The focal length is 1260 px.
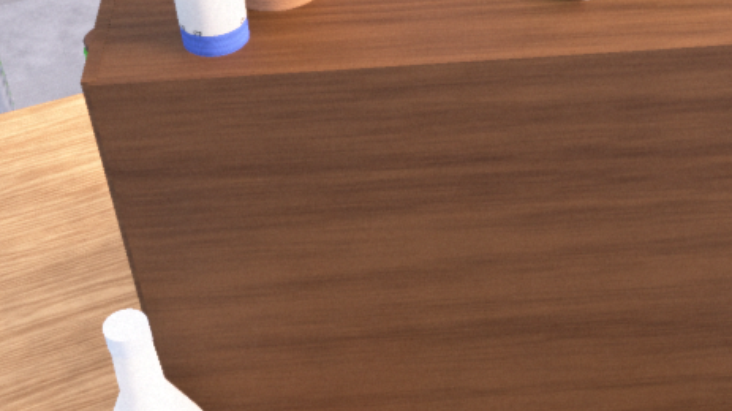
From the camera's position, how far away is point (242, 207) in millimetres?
850

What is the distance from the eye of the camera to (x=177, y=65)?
0.80 metres

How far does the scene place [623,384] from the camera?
97.5 cm

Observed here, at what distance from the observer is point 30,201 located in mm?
1442

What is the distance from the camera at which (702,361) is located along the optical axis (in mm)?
959

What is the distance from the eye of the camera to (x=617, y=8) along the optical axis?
81.3 centimetres

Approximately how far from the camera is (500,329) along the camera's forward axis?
0.93m

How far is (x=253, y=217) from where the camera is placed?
0.86 m
